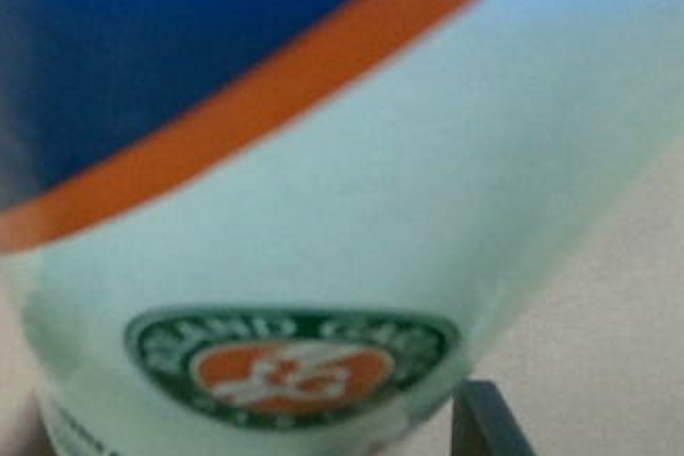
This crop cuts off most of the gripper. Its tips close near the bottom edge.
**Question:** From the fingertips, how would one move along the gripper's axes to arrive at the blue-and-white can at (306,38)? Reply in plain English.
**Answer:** Your fingertips get to the blue-and-white can at (306,38) if you move the hand 1.5 cm right, 7.9 cm up and 6.3 cm back.

